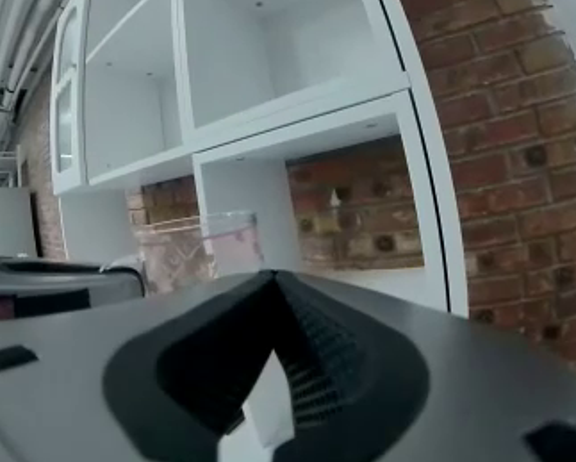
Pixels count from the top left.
(1) Which one is closer up, pixel (371,216) or the cup at (177,243)?
Solution: cup at (177,243)
(2) Pixel (382,323) — depth (centimetres)?
Solution: 7
(3) Need the closer of pixel (74,231) and pixel (357,279) to the camera.
Solution: pixel (357,279)
(4) I want to know how far pixel (98,222) is from the camera. [centimetres]
Solution: 84
